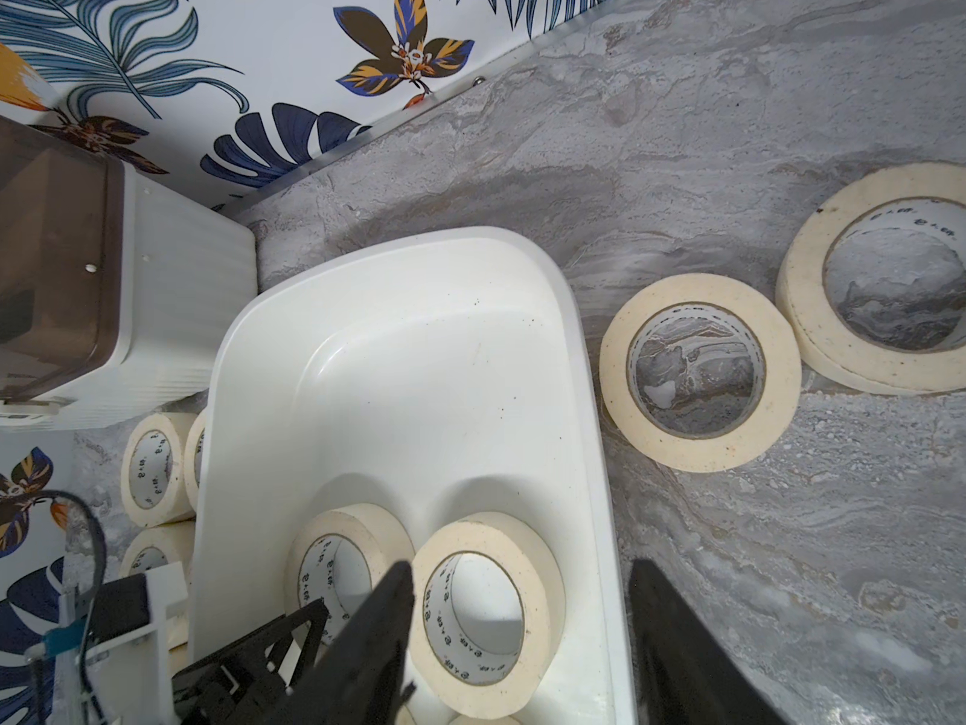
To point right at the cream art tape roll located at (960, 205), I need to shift 232 millimeters to the right and 58 millimeters up.
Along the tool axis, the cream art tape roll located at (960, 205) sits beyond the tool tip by 167 millimeters.
